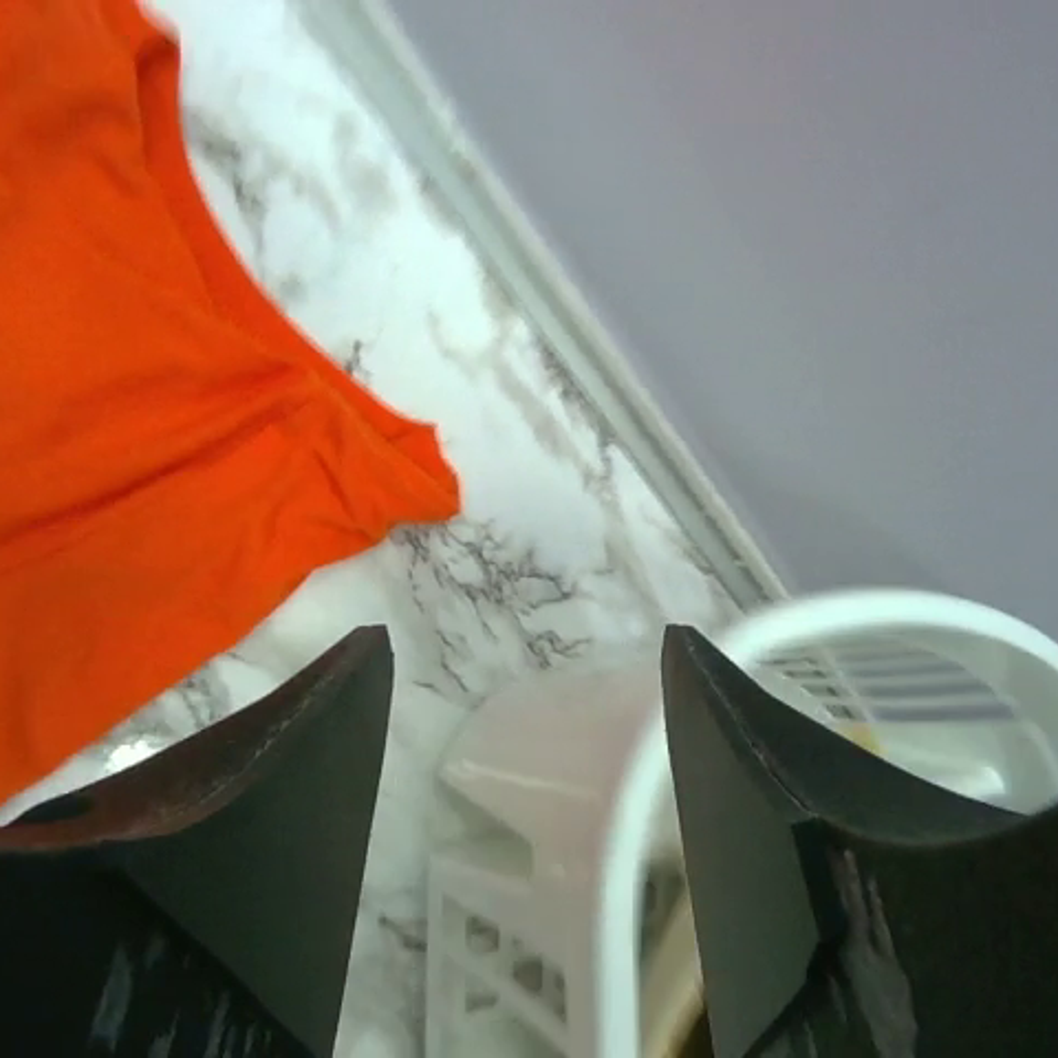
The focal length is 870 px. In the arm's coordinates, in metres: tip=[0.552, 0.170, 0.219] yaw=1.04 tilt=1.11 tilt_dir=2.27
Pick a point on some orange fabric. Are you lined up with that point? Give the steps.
Orange fabric: pixel (104, 457)
Spot straight below the gripper: (229, 651)
Error right in the image ≈ -0.046 m
Error up in the image ≈ 0.064 m
Image right, in the arm's axes = (cos(yaw), sin(yaw)) = (cos(1.04), sin(1.04)) = (0.506, 0.862)
Image up, in the arm's axes = (-sin(yaw), cos(yaw)) = (-0.862, 0.506)
Move = error right × image right + error up × image up = -0.046 × (0.506, 0.862) + 0.064 × (-0.862, 0.506) = (-0.078, -0.007) m
New position = tip + move = (0.552, 0.170) + (-0.078, -0.007) = (0.474, 0.163) m
Distance to move = √((-0.078)² + (-0.007)²) = 0.078 m
Lined up (within 0.02 m)? 0.078 ≥ 0.02, so no
